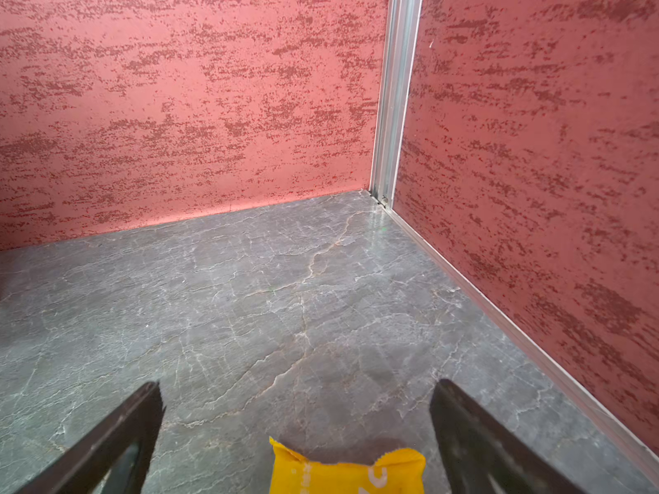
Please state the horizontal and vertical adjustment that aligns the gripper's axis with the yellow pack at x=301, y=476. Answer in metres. 0.006 metres right, then 0.096 metres down
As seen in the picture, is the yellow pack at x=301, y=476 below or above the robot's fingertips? below
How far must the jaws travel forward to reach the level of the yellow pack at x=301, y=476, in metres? 0.023 metres
